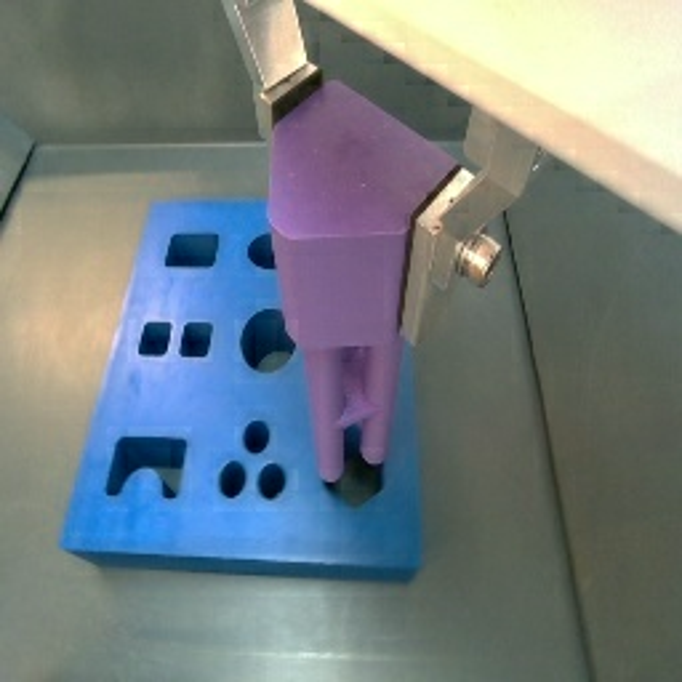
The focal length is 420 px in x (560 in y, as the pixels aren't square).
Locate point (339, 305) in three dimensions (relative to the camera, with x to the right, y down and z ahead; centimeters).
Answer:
(0.2, -0.8, 12.7)

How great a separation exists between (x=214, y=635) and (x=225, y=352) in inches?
5.78

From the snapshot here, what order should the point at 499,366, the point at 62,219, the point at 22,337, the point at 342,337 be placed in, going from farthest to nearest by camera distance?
the point at 62,219 > the point at 22,337 > the point at 499,366 > the point at 342,337

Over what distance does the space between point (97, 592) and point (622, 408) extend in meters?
0.380

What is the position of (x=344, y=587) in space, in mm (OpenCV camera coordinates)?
(8, 130, 291)

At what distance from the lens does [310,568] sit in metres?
0.265

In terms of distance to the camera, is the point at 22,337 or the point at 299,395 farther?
the point at 22,337

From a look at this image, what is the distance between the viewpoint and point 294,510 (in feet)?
0.865

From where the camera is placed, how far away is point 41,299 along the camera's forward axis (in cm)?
39.8

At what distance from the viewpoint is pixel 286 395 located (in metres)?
0.295

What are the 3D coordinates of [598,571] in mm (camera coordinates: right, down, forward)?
(176, 115, 274)

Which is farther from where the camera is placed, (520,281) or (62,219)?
(62,219)

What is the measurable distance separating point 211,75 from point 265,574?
1.228 ft

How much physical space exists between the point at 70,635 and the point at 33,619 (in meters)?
0.030

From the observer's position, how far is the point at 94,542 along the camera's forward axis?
0.259m

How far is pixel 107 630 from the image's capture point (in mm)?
284

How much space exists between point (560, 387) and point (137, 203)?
43.2 cm

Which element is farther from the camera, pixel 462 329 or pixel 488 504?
pixel 462 329

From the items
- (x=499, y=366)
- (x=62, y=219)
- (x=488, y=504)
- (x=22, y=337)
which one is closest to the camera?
(x=488, y=504)

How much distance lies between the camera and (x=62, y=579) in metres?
0.297

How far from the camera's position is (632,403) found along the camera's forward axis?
27.8 cm

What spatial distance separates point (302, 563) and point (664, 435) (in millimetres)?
233

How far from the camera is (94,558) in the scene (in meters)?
0.274
